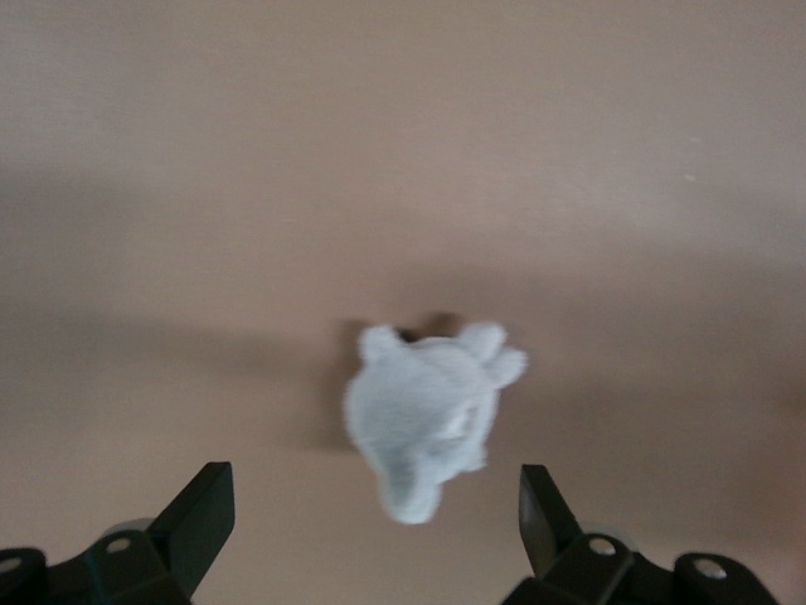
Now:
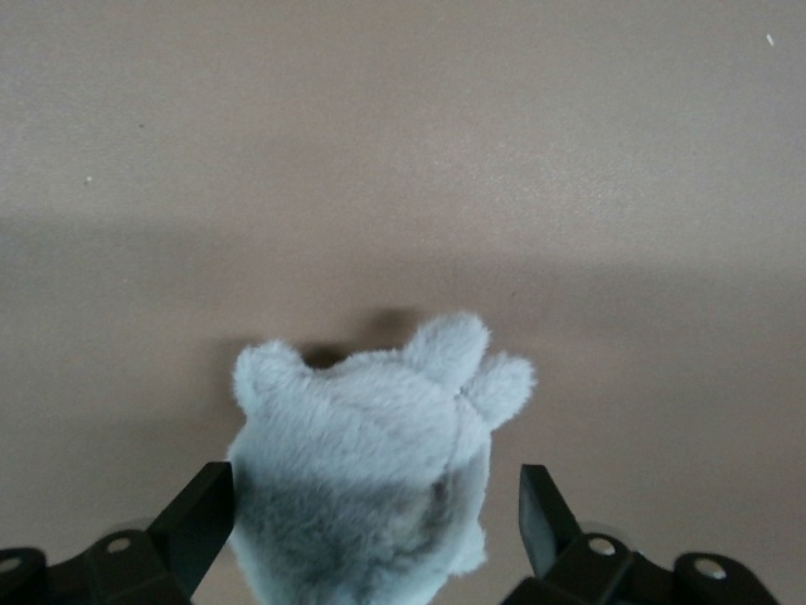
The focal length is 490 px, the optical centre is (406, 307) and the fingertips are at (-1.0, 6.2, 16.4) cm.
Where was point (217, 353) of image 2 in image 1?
[345, 327]
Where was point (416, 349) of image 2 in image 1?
[464, 338]
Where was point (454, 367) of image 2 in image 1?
[482, 350]
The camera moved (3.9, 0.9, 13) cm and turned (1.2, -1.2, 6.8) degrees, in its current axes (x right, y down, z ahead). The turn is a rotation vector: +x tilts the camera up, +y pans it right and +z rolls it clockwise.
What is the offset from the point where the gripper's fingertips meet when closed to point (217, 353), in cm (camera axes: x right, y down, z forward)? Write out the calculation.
Same point in image 1: (345, 327)
Lens distortion: small
Without the rotation = (345, 327) rotated by (-1.2, 1.2, -6.8) degrees = (359, 344)
Shift in x = 359 - 217 = 142 px
Pixels from centre = 359 - 406 = -47 px
Depth = (focal length * move right - pixels from centre * move ahead) / shift = (490 * 3.9 - (-47) * 13) / 142 = (1911 - (-611)) / 142 = 2522 / 142 = 17.8 cm
Right of the camera = (x - centre x) * depth / focal length = (217 - 406) * 17.8 / 490 = -6.9 cm
Down from the camera = (y - centre y) * depth / focal length = (353 - 307) * 17.8 / 490 = 1.7 cm
Offset = (right, down, depth) - fingertips = (-6.9, 1.7, 17.8) - (-1.0, 6.2, 16.4) = (-5.9, -4.5, 1.4) cm
If I closed now, would that point be between the fingertips? no
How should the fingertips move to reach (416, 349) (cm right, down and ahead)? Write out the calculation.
Same point in image 1: (464, 338)
Lens distortion: small
Without the rotation = (464, 338) rotated by (-1.2, 1.2, -6.8) degrees = (478, 341)
Shift in x = 478 - 416 = 62 px
Pixels from centre = 478 - 406 = 72 px
Depth = (focal length * move right - pixels from centre * move ahead) / shift = (490 * 3.9 - 72 * 13) / 62 = (1911 - 936) / 62 = 975 / 62 = 15.7 cm
Right of the camera = (x - centre x) * depth / focal length = (416 - 406) * 15.7 / 490 = 0.3 cm
Down from the camera = (y - centre y) * depth / focal length = (349 - 307) * 15.7 / 490 = 1.3 cm
Offset = (right, down, depth) - fingertips = (0.3, 1.3, 15.7) - (-1.0, 6.2, 16.4) = (1.3, -4.9, -0.7) cm
If I closed now, would that point be between the fingertips? no
